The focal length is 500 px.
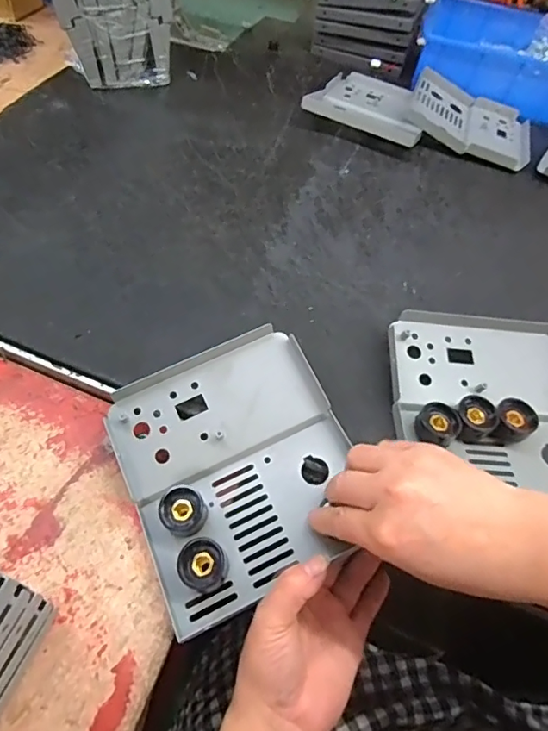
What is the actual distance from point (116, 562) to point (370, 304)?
1.007 ft

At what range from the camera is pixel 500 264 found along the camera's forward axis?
21.59 inches

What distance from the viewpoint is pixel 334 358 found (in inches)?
17.24

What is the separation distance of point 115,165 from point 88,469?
379 mm

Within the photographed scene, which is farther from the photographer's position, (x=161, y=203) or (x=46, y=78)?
(x=46, y=78)

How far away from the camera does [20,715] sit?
0.296 m

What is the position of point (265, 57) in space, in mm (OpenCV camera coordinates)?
(-14, -511, 785)

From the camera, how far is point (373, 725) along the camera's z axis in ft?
1.311

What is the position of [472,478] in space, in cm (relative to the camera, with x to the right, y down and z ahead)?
(10.8, 6.1, 28.7)

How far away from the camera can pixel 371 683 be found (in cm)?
43.8

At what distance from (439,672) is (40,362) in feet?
1.362

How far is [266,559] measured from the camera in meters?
0.346

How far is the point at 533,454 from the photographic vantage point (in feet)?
1.344

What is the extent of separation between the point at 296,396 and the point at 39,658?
0.768 feet

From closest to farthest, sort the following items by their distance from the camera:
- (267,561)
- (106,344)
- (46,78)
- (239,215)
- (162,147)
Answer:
1. (267,561)
2. (106,344)
3. (239,215)
4. (162,147)
5. (46,78)

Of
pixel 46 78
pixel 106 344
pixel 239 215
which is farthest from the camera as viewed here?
pixel 46 78

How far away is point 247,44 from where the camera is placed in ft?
2.660

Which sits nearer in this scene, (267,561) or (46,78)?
(267,561)

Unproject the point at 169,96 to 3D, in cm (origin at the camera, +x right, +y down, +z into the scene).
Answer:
(-15.3, -39.5, 69.1)

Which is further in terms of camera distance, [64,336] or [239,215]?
[239,215]

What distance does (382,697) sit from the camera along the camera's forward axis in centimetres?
44.0

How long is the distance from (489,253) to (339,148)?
0.770 ft

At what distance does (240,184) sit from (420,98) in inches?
12.42
